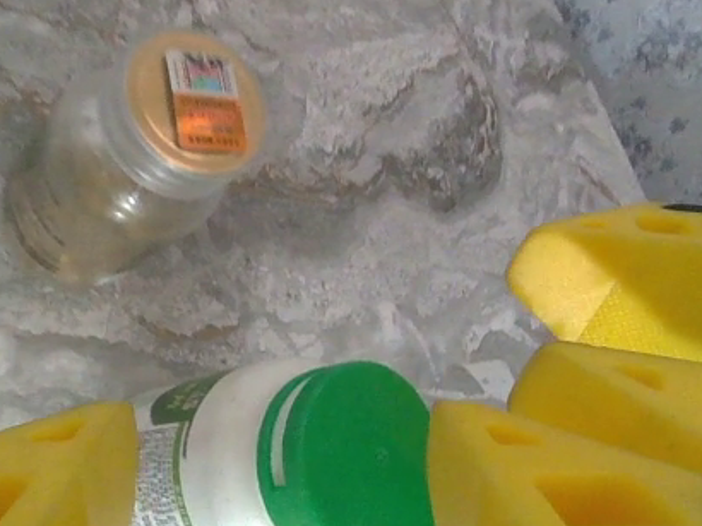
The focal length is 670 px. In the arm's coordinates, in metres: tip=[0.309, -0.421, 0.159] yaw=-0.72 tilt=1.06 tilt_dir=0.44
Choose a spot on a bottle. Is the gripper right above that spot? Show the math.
Bottle: at (283, 468)
Where the gripper would land: (13, 485)
Error right in the image ≈ 0.023 m
Error up in the image ≈ -0.001 m
Image right, in the arm's axes = (cos(yaw), sin(yaw)) = (cos(-0.72), sin(-0.72)) = (0.752, -0.659)
Image up, in the arm's axes = (-sin(yaw), cos(yaw)) = (0.659, 0.752)
Move = error right × image right + error up × image up = 0.023 × (0.752, -0.659) + (-0.001) × (0.659, 0.752) = (0.017, -0.016) m
New position = tip + move = (0.309, -0.421) + (0.017, -0.016) = (0.326, -0.437) m
Length of the move = √(0.017² + (-0.016)²) = 0.023 m
Lined up (within 0.02 m)? 0.023 ≥ 0.02, so no
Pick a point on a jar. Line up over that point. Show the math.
Jar: at (148, 160)
Where the gripper would land: (13, 485)
Error right in the image ≈ -0.006 m, after correcting for the viewing angle (in raw pixels, the point is right of the landing spot)
Error up in the image ≈ 0.063 m
Image right, in the arm's axes = (cos(yaw), sin(yaw)) = (cos(-0.72), sin(-0.72)) = (0.752, -0.659)
Image up, in the arm's axes = (-sin(yaw), cos(yaw)) = (0.659, 0.752)
Move = error right × image right + error up × image up = -0.006 × (0.752, -0.659) + 0.063 × (0.659, 0.752) = (0.037, 0.051) m
New position = tip + move = (0.309, -0.421) + (0.037, 0.051) = (0.346, -0.370) m
Length of the move = √(0.037² + 0.051²) = 0.063 m
Lined up before moving (within 0.02 m)? 0.063 ≥ 0.02, so no
